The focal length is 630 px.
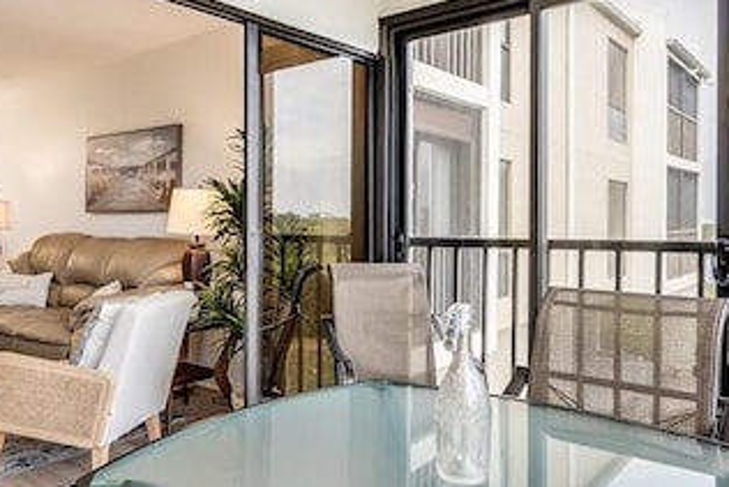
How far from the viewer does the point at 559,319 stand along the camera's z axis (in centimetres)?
217

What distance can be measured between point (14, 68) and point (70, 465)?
13.6ft

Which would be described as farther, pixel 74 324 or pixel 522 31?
pixel 522 31

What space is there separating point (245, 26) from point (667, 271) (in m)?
2.70

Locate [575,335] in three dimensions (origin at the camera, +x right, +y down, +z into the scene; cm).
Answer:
(65, 29, 215)

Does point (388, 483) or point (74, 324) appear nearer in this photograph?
point (388, 483)

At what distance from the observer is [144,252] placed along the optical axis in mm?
4536

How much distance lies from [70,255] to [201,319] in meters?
1.91

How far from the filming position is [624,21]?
4.40 metres

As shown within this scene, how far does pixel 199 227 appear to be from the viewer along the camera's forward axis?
4.15 metres

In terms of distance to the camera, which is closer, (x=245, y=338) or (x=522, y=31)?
(x=245, y=338)

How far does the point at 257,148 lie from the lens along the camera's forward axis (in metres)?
2.92

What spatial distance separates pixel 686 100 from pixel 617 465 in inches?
122

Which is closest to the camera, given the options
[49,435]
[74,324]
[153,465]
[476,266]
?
[153,465]

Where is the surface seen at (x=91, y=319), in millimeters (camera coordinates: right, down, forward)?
(-1202, 332, 2644)

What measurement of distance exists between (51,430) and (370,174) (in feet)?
6.88

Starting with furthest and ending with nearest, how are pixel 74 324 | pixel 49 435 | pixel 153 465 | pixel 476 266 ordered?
1. pixel 476 266
2. pixel 74 324
3. pixel 49 435
4. pixel 153 465

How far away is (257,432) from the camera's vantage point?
155cm

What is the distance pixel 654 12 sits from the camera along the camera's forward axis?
13.7 feet

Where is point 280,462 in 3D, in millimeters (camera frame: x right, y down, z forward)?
(-192, 472, 1382)

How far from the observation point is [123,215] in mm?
5206

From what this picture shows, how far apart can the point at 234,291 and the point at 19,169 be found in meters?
3.98

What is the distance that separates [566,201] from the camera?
4219mm
